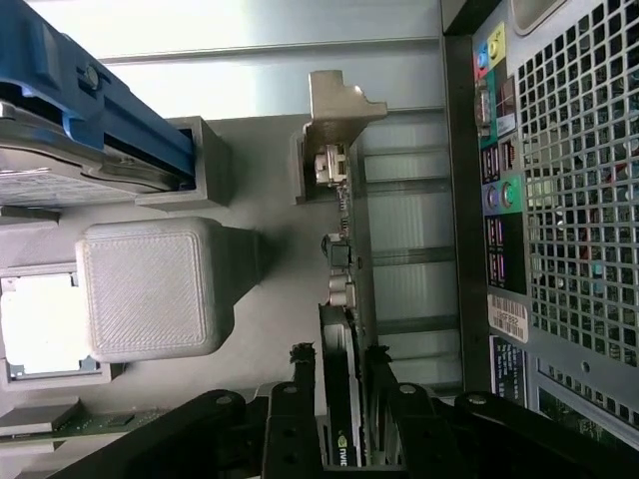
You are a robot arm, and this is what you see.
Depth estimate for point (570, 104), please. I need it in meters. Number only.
0.135

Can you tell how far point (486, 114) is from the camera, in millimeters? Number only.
192

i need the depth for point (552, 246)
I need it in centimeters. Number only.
15.3

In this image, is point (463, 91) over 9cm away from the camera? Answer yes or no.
Yes

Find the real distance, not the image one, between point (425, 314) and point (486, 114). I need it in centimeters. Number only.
11.2

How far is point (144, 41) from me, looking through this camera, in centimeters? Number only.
21.9

